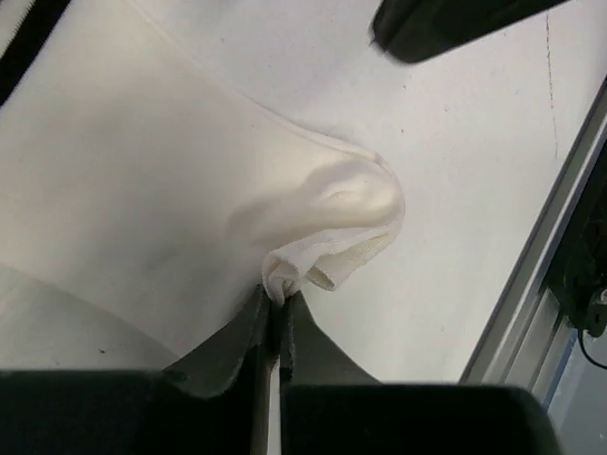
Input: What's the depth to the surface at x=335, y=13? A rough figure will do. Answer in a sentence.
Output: From where the picture was taken, the surface at x=335, y=13 is about 172 millimeters away.
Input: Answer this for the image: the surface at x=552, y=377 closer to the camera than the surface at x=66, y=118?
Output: No
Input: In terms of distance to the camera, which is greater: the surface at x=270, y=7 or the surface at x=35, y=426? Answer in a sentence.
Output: For the surface at x=270, y=7 versus the surface at x=35, y=426, the deeper object is the surface at x=270, y=7.
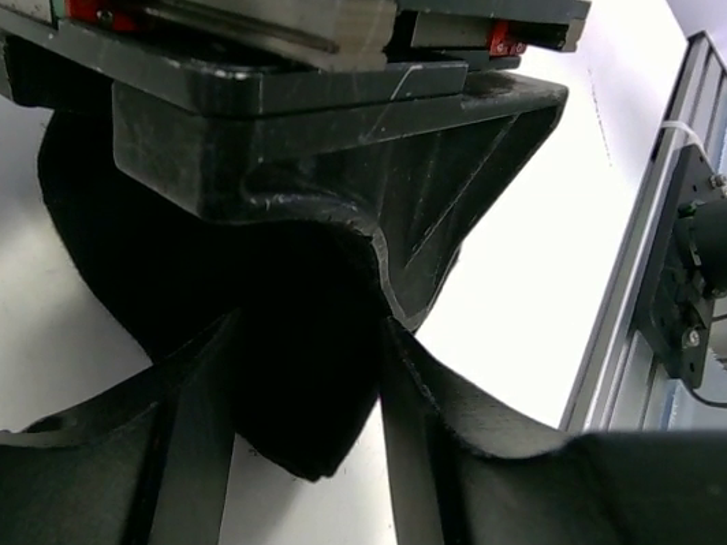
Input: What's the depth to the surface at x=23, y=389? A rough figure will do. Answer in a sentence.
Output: From where the picture was taken, the surface at x=23, y=389 is about 126 millimeters away.
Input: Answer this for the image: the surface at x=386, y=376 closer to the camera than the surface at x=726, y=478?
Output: No
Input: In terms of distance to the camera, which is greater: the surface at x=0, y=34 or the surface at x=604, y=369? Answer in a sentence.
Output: For the surface at x=0, y=34 versus the surface at x=604, y=369, the deeper object is the surface at x=604, y=369.
